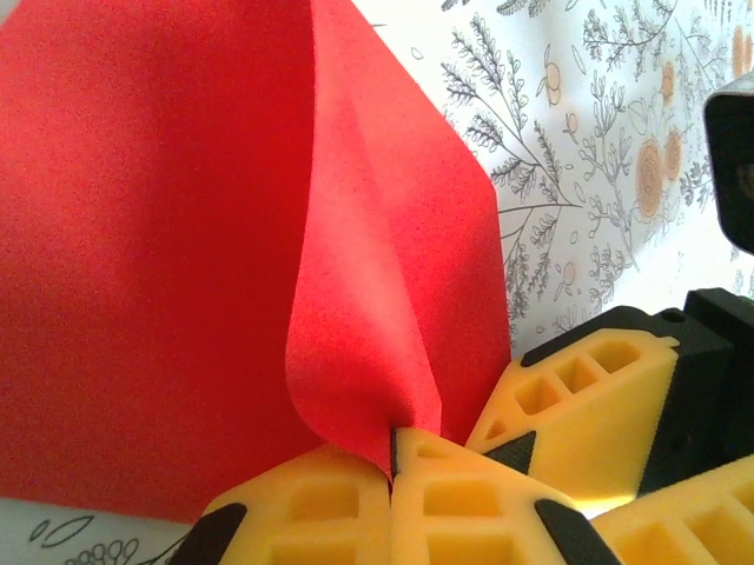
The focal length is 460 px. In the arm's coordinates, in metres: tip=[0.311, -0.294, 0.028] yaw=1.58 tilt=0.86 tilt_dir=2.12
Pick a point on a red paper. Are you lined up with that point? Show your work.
Red paper: at (166, 123)
Going straight down, the gripper lands at: (361, 439)
Offset right in the picture: about -0.038 m
Offset up in the picture: about 0.060 m
Picture right, in the arm's axes = (cos(yaw), sin(yaw)) = (cos(1.58), sin(1.58)) = (-0.009, 1.000)
Picture up, in the arm's axes = (-sin(yaw), cos(yaw)) = (-1.000, -0.009)
Move = offset right * picture right + offset up * picture up = -0.038 * (-0.009, 1.000) + 0.060 * (-1.000, -0.009) = (-0.060, -0.039) m
Goal = tip + move = (0.311, -0.294) + (-0.060, -0.039) = (0.251, -0.333) m
Distance to move = sqrt((-0.060)^2 + (-0.039)^2) = 0.072 m
Lined up (within 0.02 m)? 0.072 >= 0.02, so no
